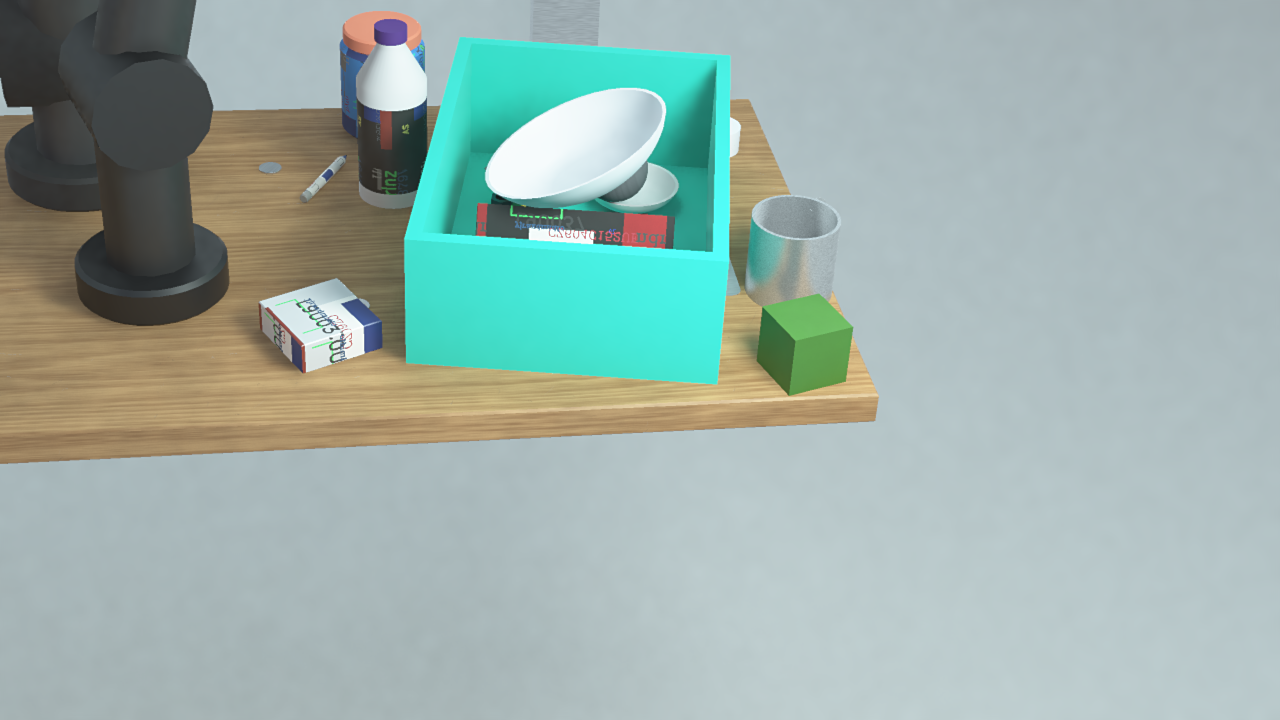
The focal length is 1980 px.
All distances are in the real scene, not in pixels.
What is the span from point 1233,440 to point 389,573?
1.366 meters

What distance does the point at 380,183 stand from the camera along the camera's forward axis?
1840mm

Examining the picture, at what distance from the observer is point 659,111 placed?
171.0cm

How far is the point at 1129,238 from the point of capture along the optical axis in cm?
367.8

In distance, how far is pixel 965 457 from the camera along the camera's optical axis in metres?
3.084

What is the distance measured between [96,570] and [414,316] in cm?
131.1

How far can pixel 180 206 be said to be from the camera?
1.655 m

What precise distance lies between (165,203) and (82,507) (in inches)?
52.68

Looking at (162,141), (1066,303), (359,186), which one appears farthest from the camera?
(1066,303)

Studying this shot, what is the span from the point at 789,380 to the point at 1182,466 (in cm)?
164.1

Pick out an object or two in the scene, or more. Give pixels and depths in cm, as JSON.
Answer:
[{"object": "box", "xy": [575, 226], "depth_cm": 169.2}, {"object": "cube", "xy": [804, 344], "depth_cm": 161.4}]

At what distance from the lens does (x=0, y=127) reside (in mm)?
1944

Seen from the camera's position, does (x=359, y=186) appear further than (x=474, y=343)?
Yes

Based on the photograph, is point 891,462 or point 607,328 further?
point 891,462

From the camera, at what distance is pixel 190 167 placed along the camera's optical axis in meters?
1.899

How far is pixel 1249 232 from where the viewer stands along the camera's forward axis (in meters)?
3.721

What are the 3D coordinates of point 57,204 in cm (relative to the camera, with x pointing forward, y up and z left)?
(181.0, 14.2, 53.3)

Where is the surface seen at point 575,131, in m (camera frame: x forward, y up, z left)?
(1.776, 0.205, 0.058)
